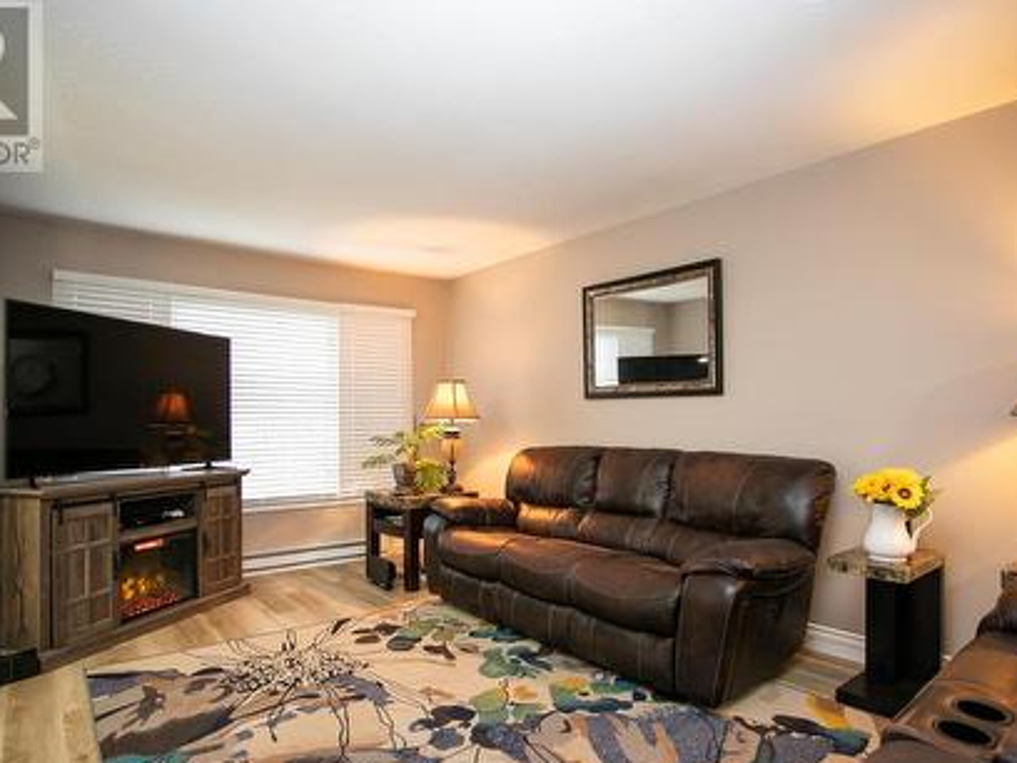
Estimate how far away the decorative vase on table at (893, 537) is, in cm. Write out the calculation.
Edges: (868, 520), (932, 520)
Actual size: about 25.9 cm
Size in the image = 932 - 868 = 64 px
Focal length: about 620 px
Distance = focal length * actual size / size in the image = 620 * 25.9 / 64 = 250.9 cm
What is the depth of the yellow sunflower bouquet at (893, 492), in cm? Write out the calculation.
Edges: (856, 478), (932, 501)
Actual size: about 31.6 cm
Size in the image = sqrt((932 - 856)^2 + (501 - 478)^2) = 79 px
Distance = focal length * actual size / size in the image = 620 * 31.6 / 79 = 248.0 cm
